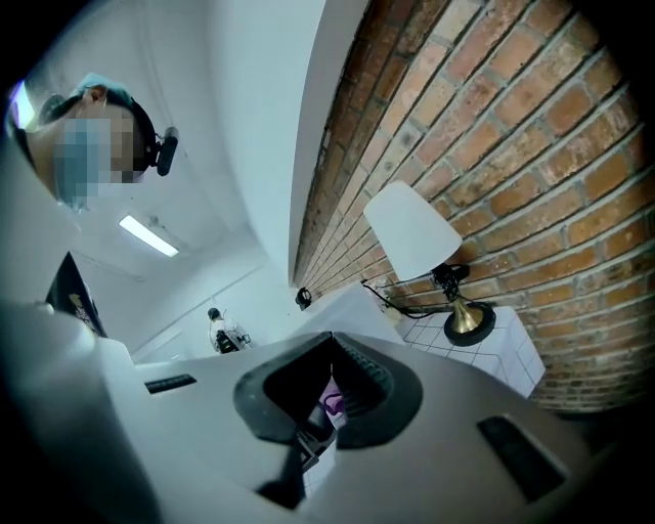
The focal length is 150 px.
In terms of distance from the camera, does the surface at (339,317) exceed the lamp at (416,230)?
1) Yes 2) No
1)

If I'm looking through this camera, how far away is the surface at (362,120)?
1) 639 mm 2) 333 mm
2)

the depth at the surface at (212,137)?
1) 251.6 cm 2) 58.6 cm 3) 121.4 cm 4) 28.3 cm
3)

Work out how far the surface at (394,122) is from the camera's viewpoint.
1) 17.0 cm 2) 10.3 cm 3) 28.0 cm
3)

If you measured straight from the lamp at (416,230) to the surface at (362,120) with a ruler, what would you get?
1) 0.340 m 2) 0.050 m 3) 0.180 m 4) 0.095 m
1)

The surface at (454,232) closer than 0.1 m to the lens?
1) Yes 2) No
2)

